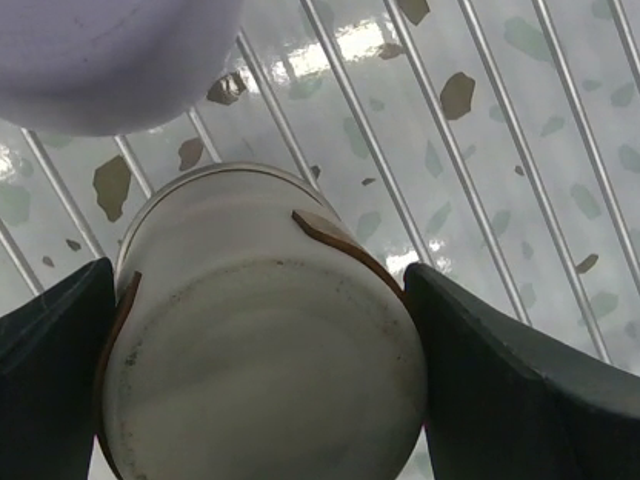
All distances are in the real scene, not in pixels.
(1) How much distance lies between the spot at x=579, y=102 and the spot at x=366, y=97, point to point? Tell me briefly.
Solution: They're about 9.1 cm apart.
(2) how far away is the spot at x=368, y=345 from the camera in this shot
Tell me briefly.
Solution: It's roughly 11.5 cm from the lens.
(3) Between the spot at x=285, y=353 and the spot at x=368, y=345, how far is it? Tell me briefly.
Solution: The distance is about 1.6 cm.
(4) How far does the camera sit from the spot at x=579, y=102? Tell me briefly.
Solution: Depth: 25.7 cm.
